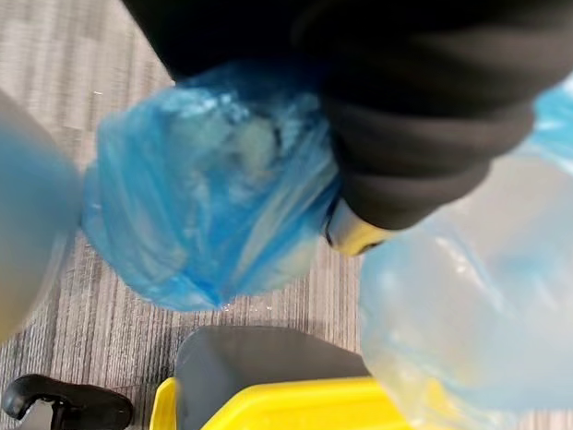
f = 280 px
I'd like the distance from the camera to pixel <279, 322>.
61.6 centimetres.
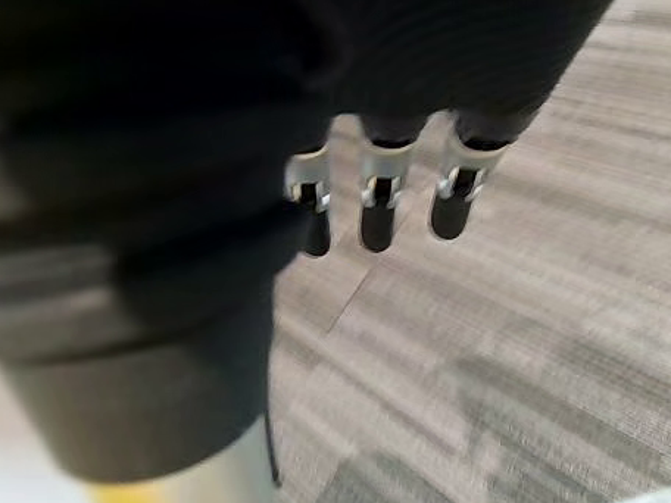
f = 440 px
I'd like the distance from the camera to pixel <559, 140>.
64.9 centimetres.
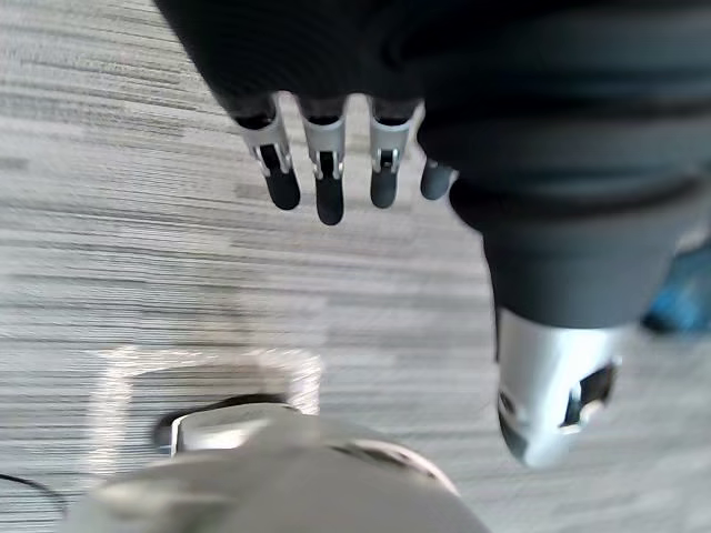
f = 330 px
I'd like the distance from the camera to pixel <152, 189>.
56.0 centimetres.
